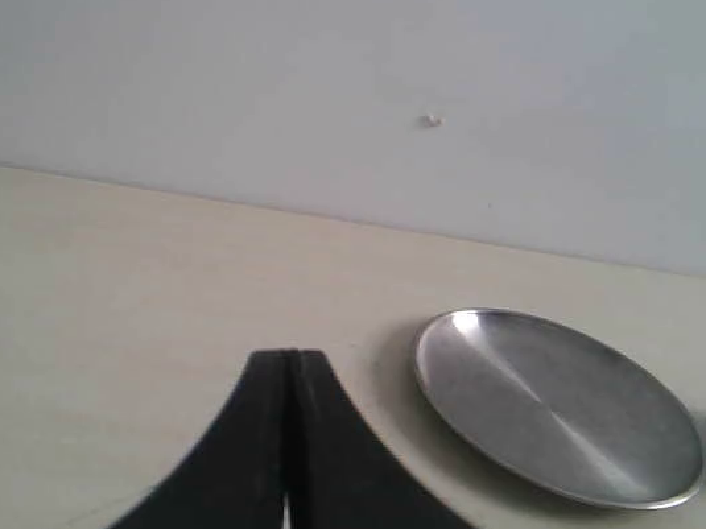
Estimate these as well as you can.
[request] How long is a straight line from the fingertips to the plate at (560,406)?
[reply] Around 41.9 cm.
